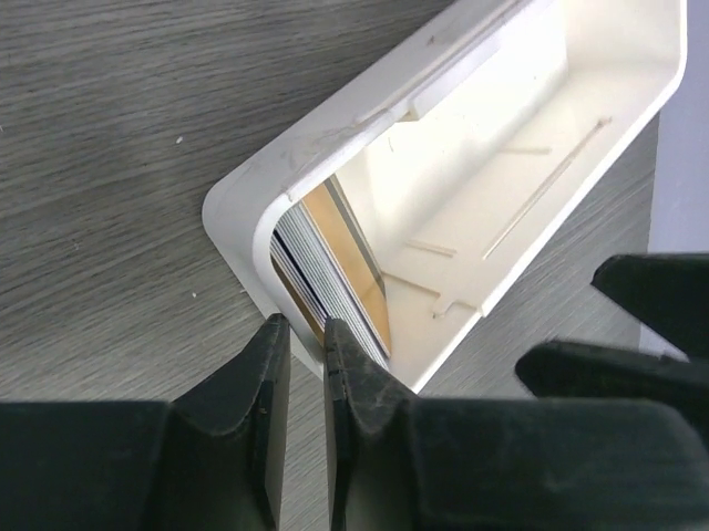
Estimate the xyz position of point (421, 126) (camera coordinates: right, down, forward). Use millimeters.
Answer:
(32, -68, 239)

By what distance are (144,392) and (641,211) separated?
17.70 inches

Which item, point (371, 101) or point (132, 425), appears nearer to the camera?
point (132, 425)

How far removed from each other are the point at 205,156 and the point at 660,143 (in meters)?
0.442

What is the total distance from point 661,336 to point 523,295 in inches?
7.31

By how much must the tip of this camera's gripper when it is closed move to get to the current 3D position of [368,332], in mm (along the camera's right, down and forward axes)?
(22, 7, 36)

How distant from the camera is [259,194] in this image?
0.467 feet

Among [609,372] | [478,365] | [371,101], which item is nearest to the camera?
[609,372]

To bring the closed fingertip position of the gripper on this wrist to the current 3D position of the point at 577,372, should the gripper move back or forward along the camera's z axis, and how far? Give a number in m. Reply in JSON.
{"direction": "back", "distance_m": 0.034}

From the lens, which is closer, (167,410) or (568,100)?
(167,410)

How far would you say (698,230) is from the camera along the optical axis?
0.484 metres

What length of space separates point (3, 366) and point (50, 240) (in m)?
0.043

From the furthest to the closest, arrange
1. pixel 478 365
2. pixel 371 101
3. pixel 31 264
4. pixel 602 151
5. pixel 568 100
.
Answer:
1. pixel 478 365
2. pixel 568 100
3. pixel 602 151
4. pixel 371 101
5. pixel 31 264

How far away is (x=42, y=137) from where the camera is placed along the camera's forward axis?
0.445 ft

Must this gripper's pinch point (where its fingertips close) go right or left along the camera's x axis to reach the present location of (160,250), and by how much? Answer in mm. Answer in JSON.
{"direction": "left", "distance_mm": 53}

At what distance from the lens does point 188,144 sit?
0.166m

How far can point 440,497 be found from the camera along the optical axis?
0.099 ft

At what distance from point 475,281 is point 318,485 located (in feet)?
0.444

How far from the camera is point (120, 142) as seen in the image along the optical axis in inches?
5.93

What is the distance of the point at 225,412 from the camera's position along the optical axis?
0.072m

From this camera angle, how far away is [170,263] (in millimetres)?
171

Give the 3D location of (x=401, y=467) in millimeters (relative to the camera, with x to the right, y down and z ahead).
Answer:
(3, 15, 36)

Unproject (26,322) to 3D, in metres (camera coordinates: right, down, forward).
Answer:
(-0.105, 0.018, 0.143)

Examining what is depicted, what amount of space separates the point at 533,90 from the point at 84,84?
9.57 inches

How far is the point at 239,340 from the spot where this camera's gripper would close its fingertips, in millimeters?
60

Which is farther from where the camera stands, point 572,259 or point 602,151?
point 572,259

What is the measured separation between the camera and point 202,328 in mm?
185
